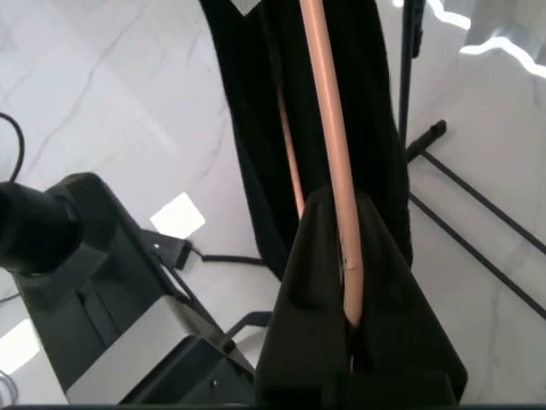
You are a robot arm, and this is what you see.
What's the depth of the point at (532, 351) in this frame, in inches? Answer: Approximately 34.4 inches.
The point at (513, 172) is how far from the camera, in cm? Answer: That's 106.9 centimetres.
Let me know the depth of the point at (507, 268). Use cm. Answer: 96.7 centimetres or so.
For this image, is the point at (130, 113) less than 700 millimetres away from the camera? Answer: No
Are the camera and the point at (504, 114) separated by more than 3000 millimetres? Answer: No
